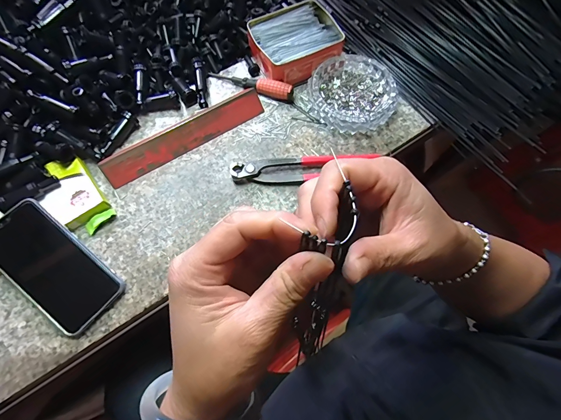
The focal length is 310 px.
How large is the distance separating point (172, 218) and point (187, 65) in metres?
0.244

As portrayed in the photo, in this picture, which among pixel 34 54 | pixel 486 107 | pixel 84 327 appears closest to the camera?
pixel 84 327

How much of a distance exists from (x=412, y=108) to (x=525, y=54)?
0.193 meters

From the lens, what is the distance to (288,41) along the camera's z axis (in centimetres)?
46.0

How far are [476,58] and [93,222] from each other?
60.3 centimetres

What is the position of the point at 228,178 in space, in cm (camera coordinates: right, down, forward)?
(-6.9, -4.2, 41.4)

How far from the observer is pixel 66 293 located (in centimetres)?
34.1

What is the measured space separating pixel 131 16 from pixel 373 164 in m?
0.491

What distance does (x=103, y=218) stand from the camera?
385mm

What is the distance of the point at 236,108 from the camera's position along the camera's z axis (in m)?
0.438

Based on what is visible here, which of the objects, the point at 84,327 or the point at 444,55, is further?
the point at 444,55

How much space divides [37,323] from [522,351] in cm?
47.2

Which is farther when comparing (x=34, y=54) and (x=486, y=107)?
(x=486, y=107)

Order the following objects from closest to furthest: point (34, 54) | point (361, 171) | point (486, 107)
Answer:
point (361, 171) → point (34, 54) → point (486, 107)

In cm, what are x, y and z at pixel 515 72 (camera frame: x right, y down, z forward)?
(35.3, -20.6, 46.3)

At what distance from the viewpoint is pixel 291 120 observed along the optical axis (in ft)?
1.484

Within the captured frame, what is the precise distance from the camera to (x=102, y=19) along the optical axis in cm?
44.1

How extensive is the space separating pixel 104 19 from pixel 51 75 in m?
0.112

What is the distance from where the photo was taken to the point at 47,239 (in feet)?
1.154

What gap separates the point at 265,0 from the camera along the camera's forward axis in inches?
19.29

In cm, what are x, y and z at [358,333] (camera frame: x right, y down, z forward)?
(11.6, 18.5, 46.2)

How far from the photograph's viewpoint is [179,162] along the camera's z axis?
1.395 feet

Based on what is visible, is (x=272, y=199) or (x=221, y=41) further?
(x=221, y=41)
